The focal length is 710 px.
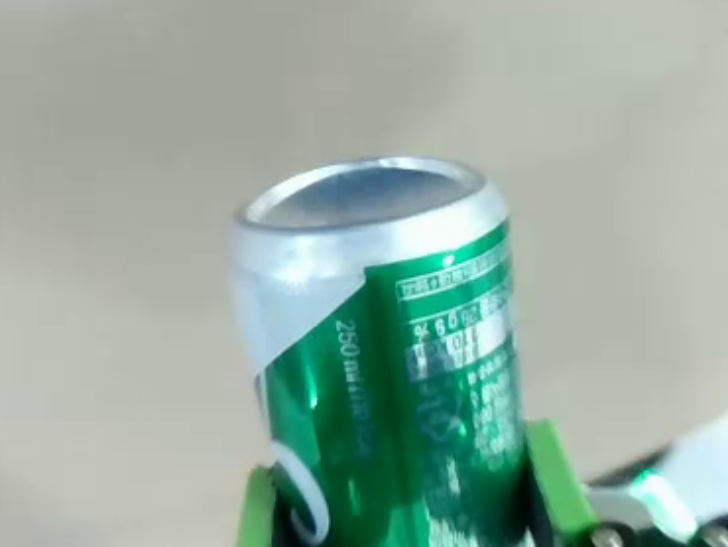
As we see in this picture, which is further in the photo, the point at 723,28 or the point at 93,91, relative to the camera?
the point at 723,28

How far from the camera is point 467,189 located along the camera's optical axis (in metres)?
0.113

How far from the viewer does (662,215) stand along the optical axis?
1.417ft

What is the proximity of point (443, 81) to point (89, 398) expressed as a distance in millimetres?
258

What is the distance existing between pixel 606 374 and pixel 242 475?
260 mm

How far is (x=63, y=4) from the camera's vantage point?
28.1 centimetres

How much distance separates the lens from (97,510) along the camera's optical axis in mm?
414

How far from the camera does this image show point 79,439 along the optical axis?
0.386 m

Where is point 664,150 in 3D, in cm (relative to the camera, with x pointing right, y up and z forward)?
(18.5, 7.5, 40.9)

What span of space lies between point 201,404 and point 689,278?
13.24 inches

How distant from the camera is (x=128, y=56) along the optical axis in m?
0.300

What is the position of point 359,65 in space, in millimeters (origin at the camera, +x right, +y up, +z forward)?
(-2, 100, 334)

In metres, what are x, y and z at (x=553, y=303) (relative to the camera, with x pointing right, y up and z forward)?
(0.120, -0.020, 0.439)

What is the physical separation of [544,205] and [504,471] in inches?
11.82

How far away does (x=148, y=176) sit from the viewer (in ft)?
1.081

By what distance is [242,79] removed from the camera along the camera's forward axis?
1.054 feet

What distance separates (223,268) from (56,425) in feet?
0.455

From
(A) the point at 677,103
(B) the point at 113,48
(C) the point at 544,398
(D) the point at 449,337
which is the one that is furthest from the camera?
(C) the point at 544,398

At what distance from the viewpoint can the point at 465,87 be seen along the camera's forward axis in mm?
354

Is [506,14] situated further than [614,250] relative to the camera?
No

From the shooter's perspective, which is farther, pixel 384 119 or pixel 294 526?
pixel 384 119

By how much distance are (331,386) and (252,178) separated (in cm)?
24.7

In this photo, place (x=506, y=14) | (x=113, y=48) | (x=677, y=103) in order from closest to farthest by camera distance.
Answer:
(x=113, y=48) < (x=506, y=14) < (x=677, y=103)
